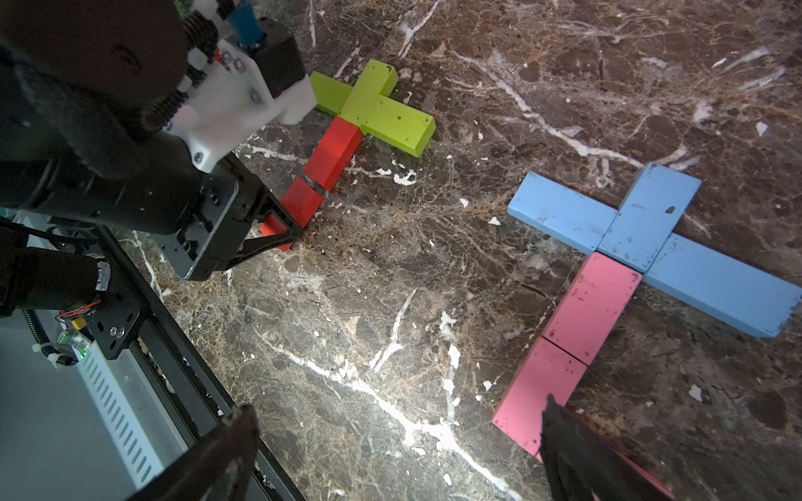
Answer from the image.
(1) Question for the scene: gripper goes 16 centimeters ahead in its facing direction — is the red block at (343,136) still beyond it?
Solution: yes
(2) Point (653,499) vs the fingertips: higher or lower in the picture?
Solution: In the picture, point (653,499) appears lower than the fingertips.
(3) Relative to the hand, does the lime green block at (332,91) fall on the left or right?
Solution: left
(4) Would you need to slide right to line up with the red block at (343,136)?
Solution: no
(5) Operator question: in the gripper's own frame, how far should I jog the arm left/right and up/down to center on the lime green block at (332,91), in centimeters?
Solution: It's 6.6 centimeters left and 10.1 centimeters up.
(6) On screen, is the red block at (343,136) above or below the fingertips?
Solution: In the photo, the red block at (343,136) is above the fingertips.
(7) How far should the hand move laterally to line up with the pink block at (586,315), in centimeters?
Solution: Just about 11.6 centimeters right.
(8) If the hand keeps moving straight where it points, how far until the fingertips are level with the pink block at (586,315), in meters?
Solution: I'd say 0.079 meters.
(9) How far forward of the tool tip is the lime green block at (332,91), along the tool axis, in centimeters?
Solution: 25.3 centimeters.
